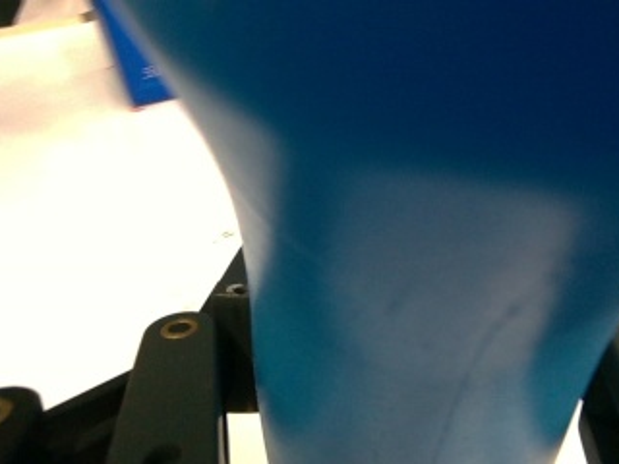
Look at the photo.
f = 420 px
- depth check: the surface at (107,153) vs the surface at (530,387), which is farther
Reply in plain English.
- My answer is the surface at (107,153).
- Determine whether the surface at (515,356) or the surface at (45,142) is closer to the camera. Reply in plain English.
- The surface at (515,356), it seems.
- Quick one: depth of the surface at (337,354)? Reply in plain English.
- The surface at (337,354) sits about 0.064 metres away.
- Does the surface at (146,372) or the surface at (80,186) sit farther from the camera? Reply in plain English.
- The farther one is the surface at (80,186).
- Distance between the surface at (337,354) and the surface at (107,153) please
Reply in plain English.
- The distance is about 0.349 metres.
